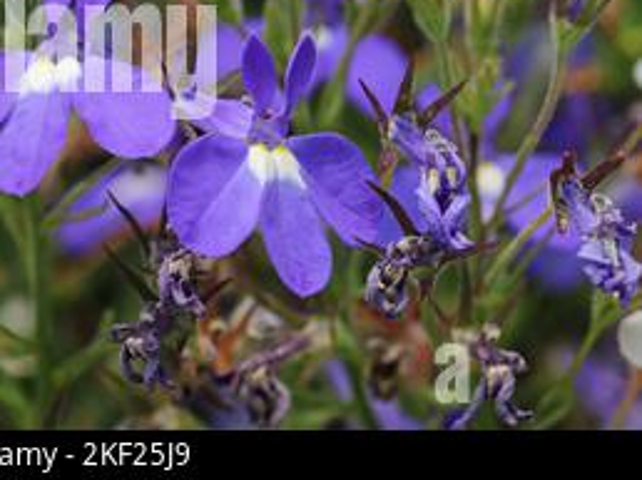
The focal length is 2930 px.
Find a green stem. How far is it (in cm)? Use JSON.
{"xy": [543, 113], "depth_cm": 22.7}
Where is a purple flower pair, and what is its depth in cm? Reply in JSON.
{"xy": [274, 180], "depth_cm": 22.2}
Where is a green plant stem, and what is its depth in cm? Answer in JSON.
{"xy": [38, 304], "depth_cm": 24.4}
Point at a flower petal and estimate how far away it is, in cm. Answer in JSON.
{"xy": [294, 235], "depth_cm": 22.0}
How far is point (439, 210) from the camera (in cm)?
21.4
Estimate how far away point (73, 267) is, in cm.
30.3
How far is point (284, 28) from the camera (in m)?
0.239
